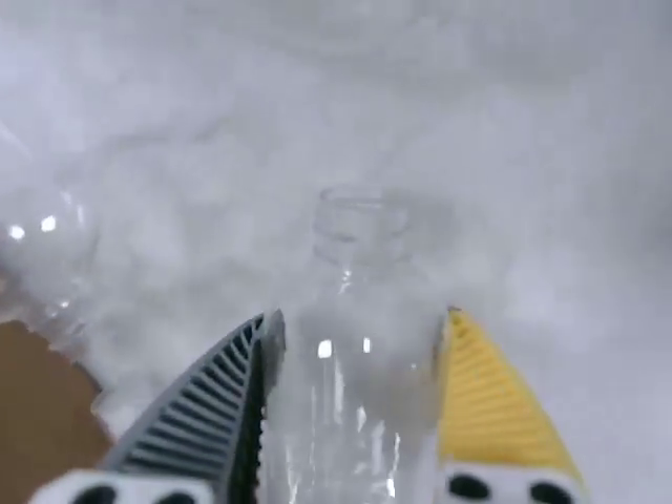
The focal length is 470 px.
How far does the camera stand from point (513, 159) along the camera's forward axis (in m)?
0.116

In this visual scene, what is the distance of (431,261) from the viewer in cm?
12.8

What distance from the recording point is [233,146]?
121 millimetres

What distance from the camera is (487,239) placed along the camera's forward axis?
0.408 ft

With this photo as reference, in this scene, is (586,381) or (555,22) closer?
(555,22)

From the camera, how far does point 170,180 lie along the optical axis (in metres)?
0.125

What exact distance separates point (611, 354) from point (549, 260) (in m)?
0.035

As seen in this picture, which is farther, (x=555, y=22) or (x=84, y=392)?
(x=84, y=392)

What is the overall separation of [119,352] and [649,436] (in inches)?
6.44

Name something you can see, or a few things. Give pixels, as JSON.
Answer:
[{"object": "clear bottle", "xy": [352, 399]}]

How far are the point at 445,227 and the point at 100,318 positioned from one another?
104 mm

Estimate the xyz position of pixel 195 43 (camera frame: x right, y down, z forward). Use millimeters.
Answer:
(-33, -50, 112)

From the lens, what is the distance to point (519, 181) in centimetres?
11.8

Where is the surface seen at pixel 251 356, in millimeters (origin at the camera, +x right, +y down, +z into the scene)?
(-23, 28, 129)

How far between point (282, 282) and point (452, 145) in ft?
0.191

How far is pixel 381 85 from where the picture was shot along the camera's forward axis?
0.112m

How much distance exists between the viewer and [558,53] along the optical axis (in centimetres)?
10.6
